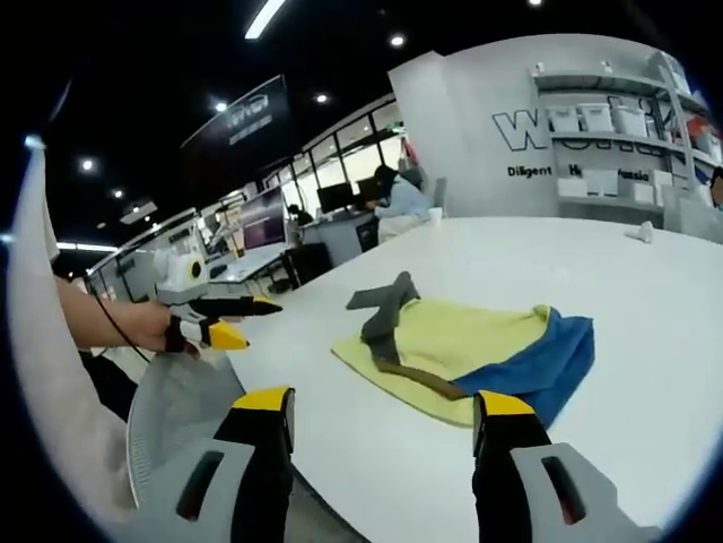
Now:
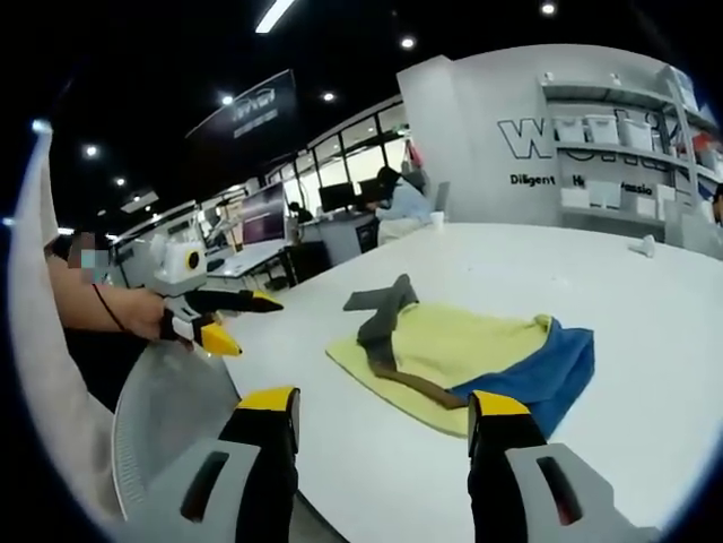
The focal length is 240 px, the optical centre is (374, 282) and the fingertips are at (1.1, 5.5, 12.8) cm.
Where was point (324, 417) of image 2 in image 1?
[331, 414]
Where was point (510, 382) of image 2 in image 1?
[510, 373]
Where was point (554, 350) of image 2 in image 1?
[553, 339]
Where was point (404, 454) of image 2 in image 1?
[410, 445]
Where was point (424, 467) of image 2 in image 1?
[429, 458]
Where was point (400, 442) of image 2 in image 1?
[405, 434]
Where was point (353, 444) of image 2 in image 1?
[359, 438]
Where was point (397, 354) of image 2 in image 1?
[400, 350]
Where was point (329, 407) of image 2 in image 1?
[335, 404]
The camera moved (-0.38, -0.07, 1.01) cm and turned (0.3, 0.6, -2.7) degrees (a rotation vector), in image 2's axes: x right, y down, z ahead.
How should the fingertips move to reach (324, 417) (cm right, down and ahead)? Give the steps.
Same point in image 1: (331, 414)
Lens distortion: too large to triangulate
Depth by eye: about 27.2 cm
Right of the camera: about -6.4 cm
Down from the camera: about 17.6 cm
Offset = (right, down, depth) - fingertips = (-6.4, 17.6, 27.2) - (1.1, 5.5, 12.8) = (-7.5, 12.1, 14.4) cm
Between the fingers? no
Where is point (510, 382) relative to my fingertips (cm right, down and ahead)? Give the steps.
Same point in image 1: (510, 373)
Lens distortion: too large to triangulate
Depth by eye: about 24.3 cm
Right of the camera: about 16.7 cm
Down from the camera: about 12.3 cm
Offset = (right, down, depth) - fingertips = (16.7, 12.3, 24.3) - (1.1, 5.5, 12.8) = (15.6, 6.8, 11.5) cm
Between the fingers? no
